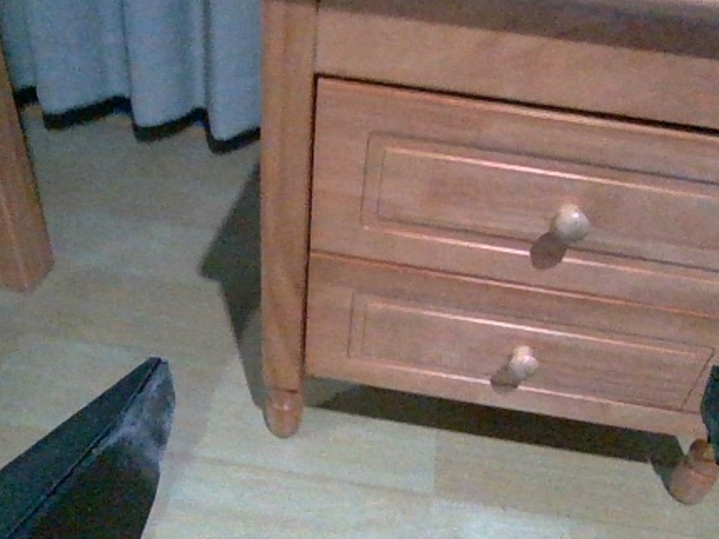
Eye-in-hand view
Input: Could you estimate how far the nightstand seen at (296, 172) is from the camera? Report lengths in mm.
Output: About 473 mm.
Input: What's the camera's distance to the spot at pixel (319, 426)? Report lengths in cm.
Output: About 69.1 cm.
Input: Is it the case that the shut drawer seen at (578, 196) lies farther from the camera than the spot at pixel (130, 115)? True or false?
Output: False.
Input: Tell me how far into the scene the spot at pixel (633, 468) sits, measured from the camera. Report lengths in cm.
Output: About 67.4 cm.
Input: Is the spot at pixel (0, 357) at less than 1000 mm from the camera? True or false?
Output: True.
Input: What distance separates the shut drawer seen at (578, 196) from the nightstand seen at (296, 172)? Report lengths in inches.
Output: About 7.7 in.
